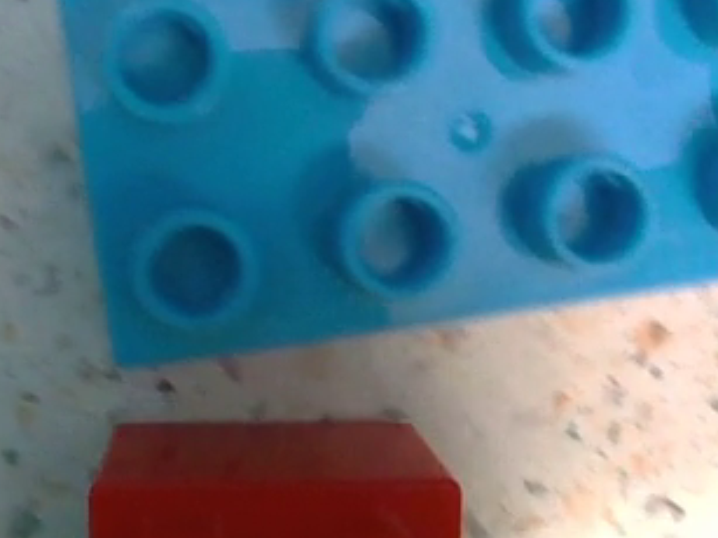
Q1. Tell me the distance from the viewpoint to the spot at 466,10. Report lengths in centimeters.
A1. 7.5 centimeters

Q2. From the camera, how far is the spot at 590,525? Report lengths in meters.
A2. 0.103 meters

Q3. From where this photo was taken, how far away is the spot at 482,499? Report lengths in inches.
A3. 3.9 inches

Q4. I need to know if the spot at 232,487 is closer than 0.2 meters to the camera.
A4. Yes

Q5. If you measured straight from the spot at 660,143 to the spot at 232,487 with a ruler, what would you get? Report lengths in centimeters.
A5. 4.6 centimeters

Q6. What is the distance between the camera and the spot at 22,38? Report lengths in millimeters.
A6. 86 millimeters

